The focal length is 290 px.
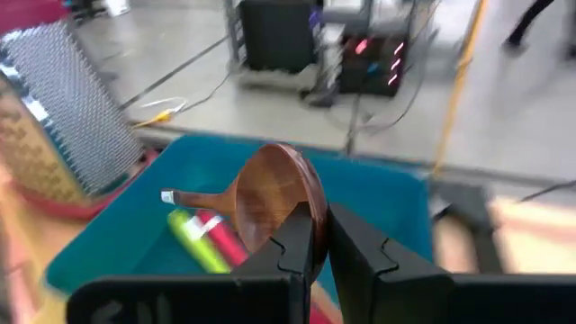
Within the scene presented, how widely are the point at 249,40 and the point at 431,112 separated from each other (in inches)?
60.10

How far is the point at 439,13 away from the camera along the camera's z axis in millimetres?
3199

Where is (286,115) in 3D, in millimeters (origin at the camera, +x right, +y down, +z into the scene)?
(-24, -358, 2183)

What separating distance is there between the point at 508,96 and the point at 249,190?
9.704ft

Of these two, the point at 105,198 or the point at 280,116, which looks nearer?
the point at 105,198

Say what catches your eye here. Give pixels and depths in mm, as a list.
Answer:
- green-handled utensil (198, 242): 277 mm
- brown wooden spoon (275, 202): 116 mm

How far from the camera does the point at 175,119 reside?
7.118ft

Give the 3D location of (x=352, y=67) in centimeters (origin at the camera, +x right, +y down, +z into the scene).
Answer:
(49.7, -76.5, 230.4)

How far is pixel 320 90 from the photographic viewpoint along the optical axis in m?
2.41

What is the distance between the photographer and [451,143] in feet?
6.22

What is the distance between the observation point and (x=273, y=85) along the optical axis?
8.427 feet

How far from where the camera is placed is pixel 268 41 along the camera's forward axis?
2.30 metres

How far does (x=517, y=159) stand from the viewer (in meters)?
1.77

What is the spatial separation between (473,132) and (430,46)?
139.9cm

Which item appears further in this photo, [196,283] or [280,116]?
[280,116]

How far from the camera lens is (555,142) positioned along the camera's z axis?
1.90 meters

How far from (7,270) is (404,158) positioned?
1791mm

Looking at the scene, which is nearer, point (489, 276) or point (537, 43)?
point (489, 276)
